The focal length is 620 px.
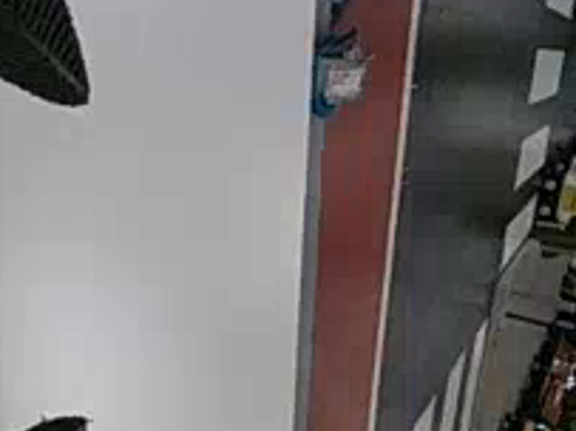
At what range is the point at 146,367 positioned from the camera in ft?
1.529

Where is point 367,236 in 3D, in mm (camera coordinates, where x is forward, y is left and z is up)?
(3058, -401, -110)

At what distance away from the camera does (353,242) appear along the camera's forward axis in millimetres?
2935

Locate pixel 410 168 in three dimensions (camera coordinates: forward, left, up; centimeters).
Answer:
(335.0, -67.1, 25.2)

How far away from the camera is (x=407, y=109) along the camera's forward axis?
3133mm

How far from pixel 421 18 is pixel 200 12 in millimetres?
2913

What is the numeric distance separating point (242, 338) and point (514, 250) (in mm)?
6955

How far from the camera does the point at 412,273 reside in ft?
12.279

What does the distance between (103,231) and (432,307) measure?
13.440ft

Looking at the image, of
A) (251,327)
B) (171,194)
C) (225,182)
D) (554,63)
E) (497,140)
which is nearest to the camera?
(171,194)

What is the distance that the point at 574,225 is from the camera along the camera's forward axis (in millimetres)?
8304

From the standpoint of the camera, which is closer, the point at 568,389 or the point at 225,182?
the point at 225,182

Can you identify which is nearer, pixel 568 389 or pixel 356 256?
pixel 356 256

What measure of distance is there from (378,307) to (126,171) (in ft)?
9.791

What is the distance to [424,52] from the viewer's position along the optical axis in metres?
3.247

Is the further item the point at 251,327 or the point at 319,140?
the point at 319,140

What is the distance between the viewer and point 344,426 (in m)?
3.274

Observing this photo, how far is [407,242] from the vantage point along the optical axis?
3.535 metres

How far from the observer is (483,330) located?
20.126ft

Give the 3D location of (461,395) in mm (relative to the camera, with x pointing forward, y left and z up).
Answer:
(5683, -1663, -1730)

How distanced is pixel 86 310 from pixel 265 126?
0.230 metres

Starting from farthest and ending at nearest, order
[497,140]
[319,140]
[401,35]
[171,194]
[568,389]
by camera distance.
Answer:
[568,389] → [497,140] → [401,35] → [319,140] → [171,194]

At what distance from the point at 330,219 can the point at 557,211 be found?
6465 millimetres
